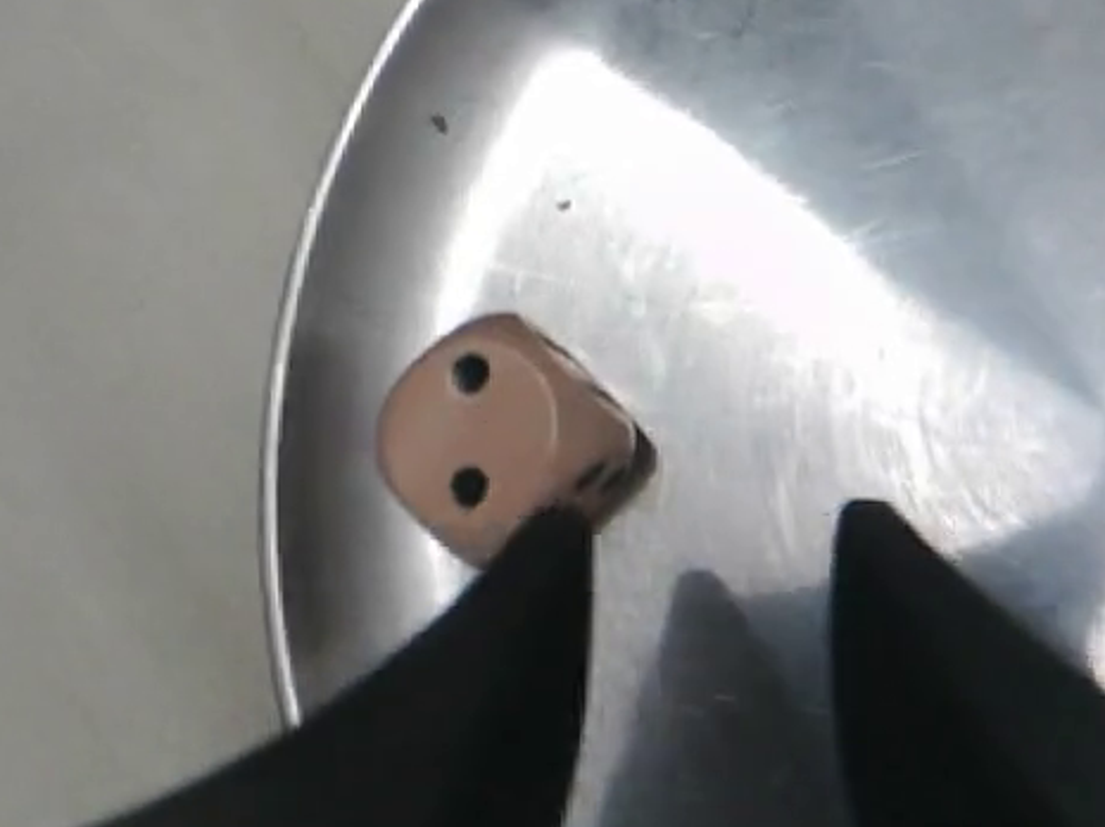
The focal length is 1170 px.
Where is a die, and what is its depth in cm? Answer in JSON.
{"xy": [495, 433], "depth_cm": 16.8}
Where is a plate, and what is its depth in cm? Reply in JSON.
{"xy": [958, 150], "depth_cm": 18.4}
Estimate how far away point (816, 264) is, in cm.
18.3
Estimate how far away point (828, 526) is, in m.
0.174
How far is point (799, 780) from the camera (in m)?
0.168
